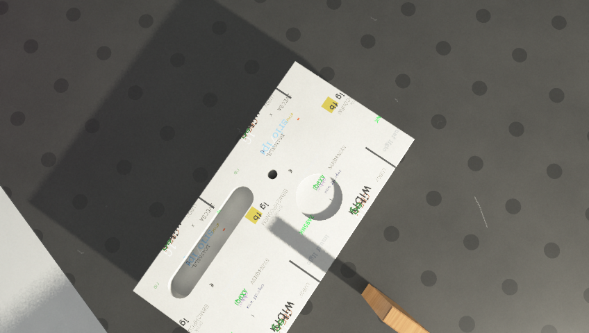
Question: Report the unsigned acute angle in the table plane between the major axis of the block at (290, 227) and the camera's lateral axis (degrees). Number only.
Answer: 56

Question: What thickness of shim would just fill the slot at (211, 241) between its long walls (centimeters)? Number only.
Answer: 1.8

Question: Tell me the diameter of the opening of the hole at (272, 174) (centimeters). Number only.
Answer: 0.7

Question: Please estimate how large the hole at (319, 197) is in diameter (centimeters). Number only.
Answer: 3.5

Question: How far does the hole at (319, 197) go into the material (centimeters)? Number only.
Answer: 0.3

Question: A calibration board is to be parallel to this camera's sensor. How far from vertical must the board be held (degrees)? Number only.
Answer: 83

